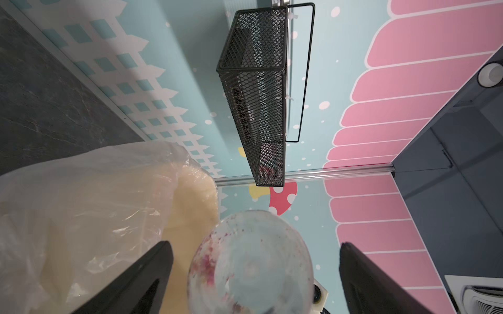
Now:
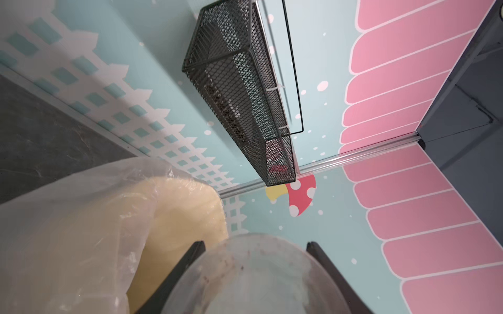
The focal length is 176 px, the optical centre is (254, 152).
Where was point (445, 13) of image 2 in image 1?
[438, 71]
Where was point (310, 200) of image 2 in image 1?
[289, 205]
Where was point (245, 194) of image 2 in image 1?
[229, 187]
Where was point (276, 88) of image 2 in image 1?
[285, 98]
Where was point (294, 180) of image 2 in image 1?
[282, 185]
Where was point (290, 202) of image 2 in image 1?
[270, 204]
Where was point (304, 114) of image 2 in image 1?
[303, 126]
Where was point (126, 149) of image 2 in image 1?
[123, 119]
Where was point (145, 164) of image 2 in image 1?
[170, 150]
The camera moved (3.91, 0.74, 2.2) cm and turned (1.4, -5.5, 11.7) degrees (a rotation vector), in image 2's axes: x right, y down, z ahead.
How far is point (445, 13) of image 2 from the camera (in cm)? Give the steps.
Match in image 1: (438, 71)
Lens distortion: small, but non-square pixels can throw off triangulation
Depth ≈ 38.7 cm
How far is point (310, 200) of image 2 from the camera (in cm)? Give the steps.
Match in image 1: (289, 205)
Lens distortion: small
With the camera's turn undone = (289, 205) rotated by (-1.4, 5.5, -11.7) degrees = (318, 201)
Parallax in x = 318 - 310 = 8 px, too small to triangulate
Depth ≈ 74.7 cm
